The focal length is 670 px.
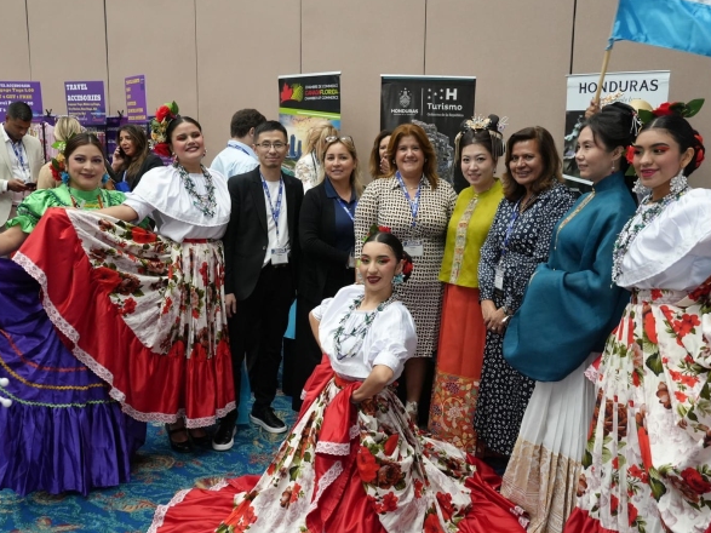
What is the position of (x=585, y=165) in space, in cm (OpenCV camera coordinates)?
(88, -39, 258)

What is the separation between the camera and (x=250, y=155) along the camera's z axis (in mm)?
4884

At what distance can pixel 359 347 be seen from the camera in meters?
2.48

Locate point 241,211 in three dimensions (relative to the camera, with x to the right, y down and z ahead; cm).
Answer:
(-59, -29, 348)

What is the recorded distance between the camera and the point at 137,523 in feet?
9.19

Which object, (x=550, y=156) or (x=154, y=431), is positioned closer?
(x=550, y=156)

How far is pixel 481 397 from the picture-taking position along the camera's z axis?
126 inches

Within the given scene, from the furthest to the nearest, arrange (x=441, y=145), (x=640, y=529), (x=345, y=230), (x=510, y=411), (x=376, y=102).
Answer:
1. (x=376, y=102)
2. (x=441, y=145)
3. (x=345, y=230)
4. (x=510, y=411)
5. (x=640, y=529)

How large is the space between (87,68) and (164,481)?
5.70 metres

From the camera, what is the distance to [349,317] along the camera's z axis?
8.46 feet

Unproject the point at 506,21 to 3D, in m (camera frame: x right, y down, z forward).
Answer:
(1.05, -1.71, 4.67)

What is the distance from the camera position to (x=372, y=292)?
2594 millimetres

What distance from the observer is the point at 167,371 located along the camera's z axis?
3.24 metres

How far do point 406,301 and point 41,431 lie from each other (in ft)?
5.94

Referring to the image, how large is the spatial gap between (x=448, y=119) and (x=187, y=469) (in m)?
2.78

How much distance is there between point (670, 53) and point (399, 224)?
6.66 feet

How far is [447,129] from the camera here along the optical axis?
457 cm

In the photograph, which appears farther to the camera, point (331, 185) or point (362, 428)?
point (331, 185)

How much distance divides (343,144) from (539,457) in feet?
6.32

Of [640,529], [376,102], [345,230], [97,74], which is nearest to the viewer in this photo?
[640,529]

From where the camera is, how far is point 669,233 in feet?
7.08

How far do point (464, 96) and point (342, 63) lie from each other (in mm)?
1462

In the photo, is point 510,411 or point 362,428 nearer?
point 362,428
